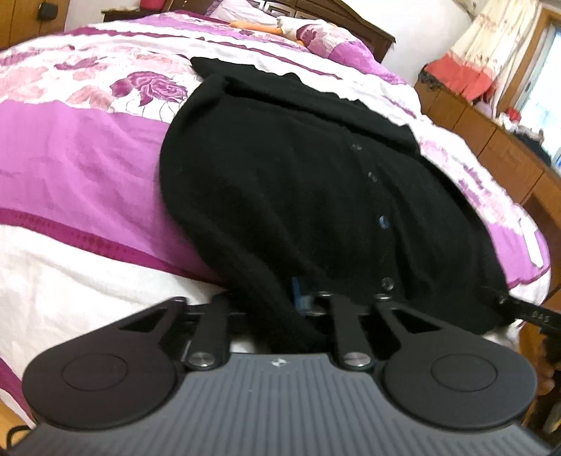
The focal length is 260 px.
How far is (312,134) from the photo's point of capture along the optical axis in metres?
0.270

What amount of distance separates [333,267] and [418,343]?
0.119m

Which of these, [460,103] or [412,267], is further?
[460,103]

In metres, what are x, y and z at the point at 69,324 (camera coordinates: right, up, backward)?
(-0.098, -0.048, -0.085)

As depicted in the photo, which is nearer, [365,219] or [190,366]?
[190,366]

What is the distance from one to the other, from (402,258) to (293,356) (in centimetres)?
19.2

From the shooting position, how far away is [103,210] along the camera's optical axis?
132 millimetres

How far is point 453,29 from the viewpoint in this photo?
1691 mm

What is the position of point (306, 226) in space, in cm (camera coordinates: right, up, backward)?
(1.9, -0.4, -18.2)

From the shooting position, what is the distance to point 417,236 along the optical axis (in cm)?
24.1

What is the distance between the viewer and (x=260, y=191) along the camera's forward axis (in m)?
0.175

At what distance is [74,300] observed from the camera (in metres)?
0.095

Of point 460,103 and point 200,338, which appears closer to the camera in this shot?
point 200,338

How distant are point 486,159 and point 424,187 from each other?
1724 millimetres

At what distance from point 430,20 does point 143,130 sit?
2872mm

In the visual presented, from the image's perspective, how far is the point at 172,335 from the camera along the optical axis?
2.87 inches

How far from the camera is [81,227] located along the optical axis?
119 millimetres
